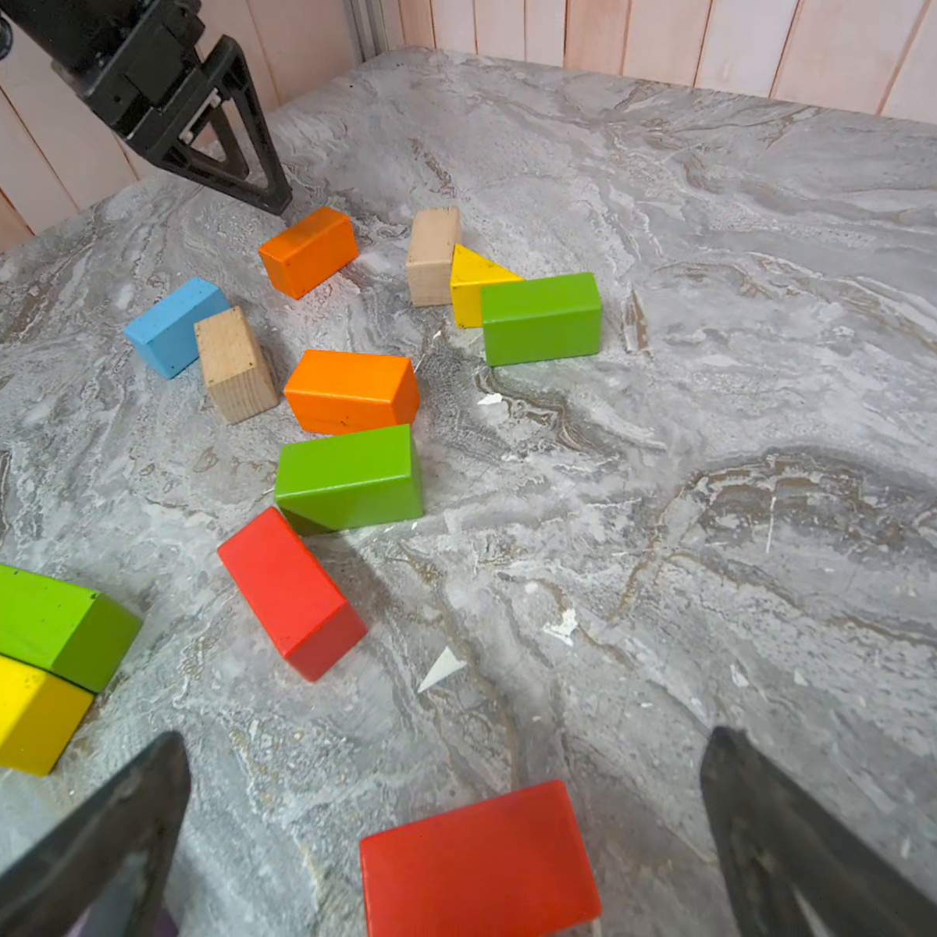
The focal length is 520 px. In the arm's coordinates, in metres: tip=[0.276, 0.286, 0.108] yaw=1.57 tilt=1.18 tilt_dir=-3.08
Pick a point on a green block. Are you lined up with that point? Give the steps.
Green block: at (50, 622)
Going straight down, the gripper lands at: (488, 822)
Gap right in the image ≈ -0.167 m
Gap up in the image ≈ 0.063 m
Image right, in the arm's axes = (cos(yaw), sin(yaw)) = (cos(1.57), sin(1.57)) = (0.001, 1.000)
Image up, in the arm's axes = (-sin(yaw), cos(yaw)) = (-1.000, 0.001)
Move = gap right * image right + gap up * image up = -0.167 * (0.001, 1.000) + 0.063 * (-1.000, 0.001) = (-0.063, -0.167) m
New position = tip + move = (0.276, 0.286) + (-0.063, -0.167) = (0.213, 0.119) m
Length of the move = sqrt((-0.063)^2 + (-0.167)^2) = 0.178 m
Lined up (within 0.02 m)? 0.178 >= 0.02, so no
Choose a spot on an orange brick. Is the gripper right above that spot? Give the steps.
Orange brick: at (310, 251)
Going straight down, the gripper lands at: (488, 822)
Gap right in the image ≈ -0.106 m
Gap up in the image ≈ 0.302 m
Image right, in the arm's axes = (cos(yaw), sin(yaw)) = (cos(1.57), sin(1.57)) = (0.001, 1.000)
Image up, in the arm's axes = (-sin(yaw), cos(yaw)) = (-1.000, 0.001)
Move = gap right * image right + gap up * image up = -0.106 * (0.001, 1.000) + 0.302 * (-1.000, 0.001) = (-0.302, -0.106) m
New position = tip + move = (0.276, 0.286) + (-0.302, -0.106) = (-0.026, 0.180) m
Length of the move = sqrt((-0.302)^2 + (-0.106)^2) = 0.320 m
Lined up (within 0.02 m)? 0.320 >= 0.02, so no
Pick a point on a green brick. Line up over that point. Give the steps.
Green brick: at (544, 317)
Going straight down, the gripper lands at: (488, 822)
Gap right in the image ≈ 0.037 m
Gap up in the image ≈ 0.201 m
Image right, in the arm's axes = (cos(yaw), sin(yaw)) = (cos(1.57), sin(1.57)) = (0.001, 1.000)
Image up, in the arm's axes = (-sin(yaw), cos(yaw)) = (-1.000, 0.001)
Move = gap right * image right + gap up * image up = 0.037 * (0.001, 1.000) + 0.201 * (-1.000, 0.001) = (-0.201, 0.037) m
New position = tip + move = (0.276, 0.286) + (-0.201, 0.037) = (0.075, 0.323) m
Length of the move = sqrt((-0.201)^2 + 0.037^2) = 0.204 m
Already lined up (within 0.02 m)? 0.204 >= 0.02, so no
